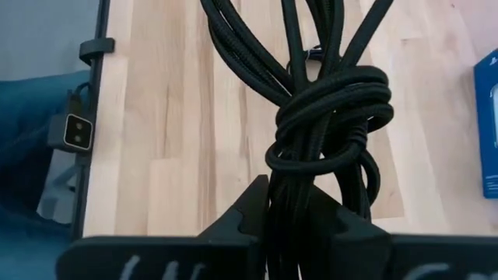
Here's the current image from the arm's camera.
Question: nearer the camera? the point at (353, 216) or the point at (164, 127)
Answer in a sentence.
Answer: The nearer one is the point at (353, 216).

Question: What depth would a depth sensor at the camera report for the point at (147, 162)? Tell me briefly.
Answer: Estimated at 14.0 inches.

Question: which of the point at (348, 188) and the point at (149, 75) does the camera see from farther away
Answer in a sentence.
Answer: My answer is the point at (149, 75).

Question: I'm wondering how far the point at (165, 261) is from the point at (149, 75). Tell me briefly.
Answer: Just about 15.8 inches.

